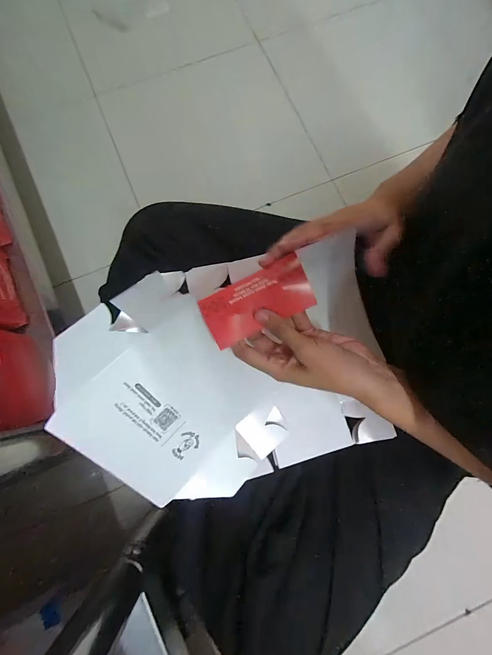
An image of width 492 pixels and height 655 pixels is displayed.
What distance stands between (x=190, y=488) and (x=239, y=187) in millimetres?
846

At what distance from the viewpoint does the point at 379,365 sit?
277 millimetres

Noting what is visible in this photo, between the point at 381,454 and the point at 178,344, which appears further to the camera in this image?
the point at 381,454

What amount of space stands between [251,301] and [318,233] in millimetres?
87

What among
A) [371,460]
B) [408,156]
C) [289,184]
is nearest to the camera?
[371,460]

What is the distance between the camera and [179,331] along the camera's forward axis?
1.036ft

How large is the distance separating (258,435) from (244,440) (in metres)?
0.020

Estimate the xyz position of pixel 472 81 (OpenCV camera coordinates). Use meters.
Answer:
(0.594, -0.645, 0.775)

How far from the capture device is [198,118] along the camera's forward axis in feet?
2.324

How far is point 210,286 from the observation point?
0.401 metres

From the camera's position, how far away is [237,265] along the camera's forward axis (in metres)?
0.398

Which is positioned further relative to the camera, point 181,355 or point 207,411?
point 207,411

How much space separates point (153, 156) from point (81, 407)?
2.392 ft

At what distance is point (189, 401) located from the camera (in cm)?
34.4

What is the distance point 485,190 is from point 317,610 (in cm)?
47.4

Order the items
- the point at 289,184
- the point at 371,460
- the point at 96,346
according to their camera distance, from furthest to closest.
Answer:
the point at 289,184 → the point at 371,460 → the point at 96,346

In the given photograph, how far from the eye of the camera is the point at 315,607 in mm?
318

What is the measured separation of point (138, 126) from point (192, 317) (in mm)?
653

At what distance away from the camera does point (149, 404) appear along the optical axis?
31.6cm

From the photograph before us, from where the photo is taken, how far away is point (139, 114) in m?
0.694

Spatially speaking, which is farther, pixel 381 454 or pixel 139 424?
pixel 381 454

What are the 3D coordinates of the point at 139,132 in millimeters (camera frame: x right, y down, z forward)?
(-262, -482, 729)

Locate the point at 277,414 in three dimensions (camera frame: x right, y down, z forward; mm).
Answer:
(42, 116, 394)
